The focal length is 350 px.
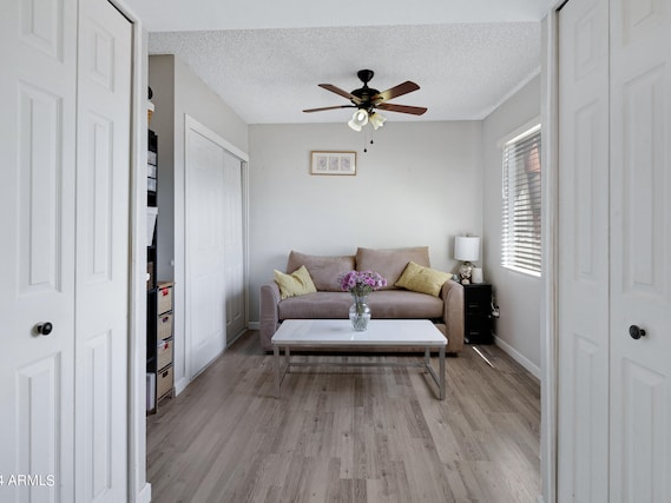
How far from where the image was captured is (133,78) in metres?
1.56

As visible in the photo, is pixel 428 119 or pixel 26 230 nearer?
pixel 26 230

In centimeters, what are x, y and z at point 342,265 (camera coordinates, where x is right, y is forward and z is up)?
(9, 438, -17)

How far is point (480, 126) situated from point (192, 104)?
329 centimetres

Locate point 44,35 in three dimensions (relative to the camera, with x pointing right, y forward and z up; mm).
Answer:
(-888, 1119, 660)

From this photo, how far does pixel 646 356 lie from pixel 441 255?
3.51 m

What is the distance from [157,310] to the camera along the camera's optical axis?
2510 millimetres

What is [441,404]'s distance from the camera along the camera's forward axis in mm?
2561

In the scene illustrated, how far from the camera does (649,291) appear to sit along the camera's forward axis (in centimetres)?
96

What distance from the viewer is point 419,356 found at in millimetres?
3522

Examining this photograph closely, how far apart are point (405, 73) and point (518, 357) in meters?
2.87

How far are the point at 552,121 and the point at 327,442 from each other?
2035 millimetres

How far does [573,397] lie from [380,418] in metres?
1.36

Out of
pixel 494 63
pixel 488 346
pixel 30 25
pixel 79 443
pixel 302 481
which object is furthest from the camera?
pixel 488 346

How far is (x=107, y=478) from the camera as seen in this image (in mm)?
1449

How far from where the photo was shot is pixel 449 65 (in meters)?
2.90

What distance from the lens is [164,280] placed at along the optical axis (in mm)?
2835

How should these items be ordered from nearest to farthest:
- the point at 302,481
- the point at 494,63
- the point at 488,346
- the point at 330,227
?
the point at 302,481
the point at 494,63
the point at 488,346
the point at 330,227

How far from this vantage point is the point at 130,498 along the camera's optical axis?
1578mm

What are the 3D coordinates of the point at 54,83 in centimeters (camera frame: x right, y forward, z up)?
(-88, 115, 53)

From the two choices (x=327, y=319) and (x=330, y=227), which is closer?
(x=327, y=319)

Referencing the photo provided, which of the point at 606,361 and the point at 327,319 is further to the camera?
the point at 327,319

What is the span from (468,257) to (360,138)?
199 centimetres
